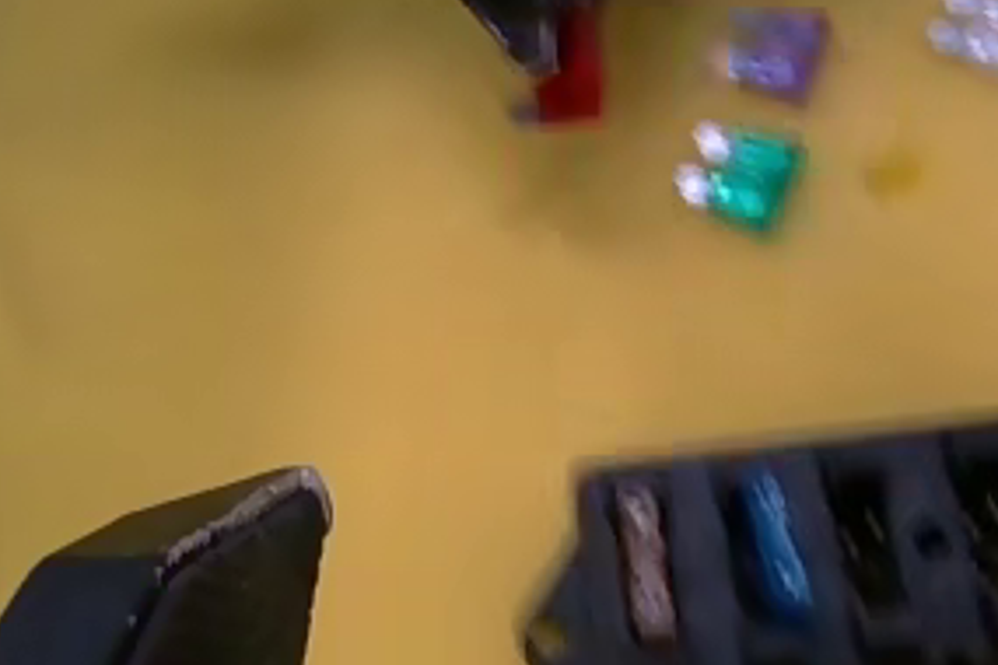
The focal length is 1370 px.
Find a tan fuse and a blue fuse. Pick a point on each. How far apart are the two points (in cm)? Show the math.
Tan fuse: at (646, 561), depth ~ 17.5 cm
Blue fuse: at (761, 547), depth ~ 17.6 cm
Offset across the image ~ 1.5 cm
Depth offset = 17.6 - 17.5 = 0.1 cm
Distance = sqrt(offset across the image**2 + depth offset**2) = sqrt(1.5**2 + 0.1**2) = 1.5 cm
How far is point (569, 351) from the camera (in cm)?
22.4
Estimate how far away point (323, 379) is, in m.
0.220
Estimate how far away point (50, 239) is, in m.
0.232
